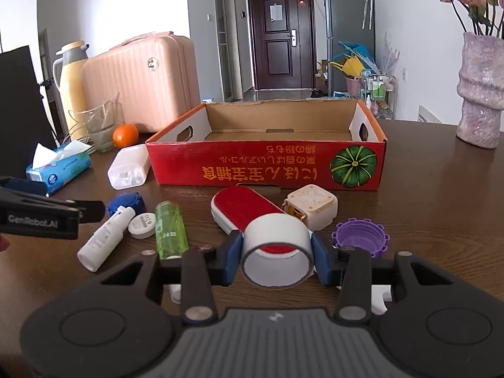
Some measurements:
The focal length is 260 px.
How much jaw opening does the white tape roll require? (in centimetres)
3.3 centimeters.
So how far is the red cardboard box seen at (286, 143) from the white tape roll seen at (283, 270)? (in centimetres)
19.2 centimeters.
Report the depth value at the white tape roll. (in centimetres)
13.9 centimeters.
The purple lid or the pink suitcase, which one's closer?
The purple lid.
